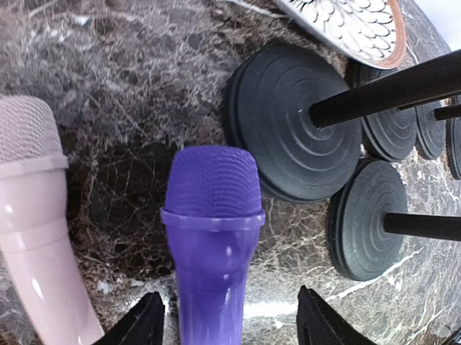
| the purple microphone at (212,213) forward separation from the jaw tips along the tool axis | 2.0 centimetres |
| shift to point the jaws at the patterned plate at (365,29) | 14.1 centimetres right; 14.3 centimetres up |
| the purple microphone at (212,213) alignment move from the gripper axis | 0.7 centimetres left; 3.3 centimetres up |
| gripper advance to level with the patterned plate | 17.6 centimetres |
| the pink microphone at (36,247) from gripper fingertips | 8.5 centimetres |
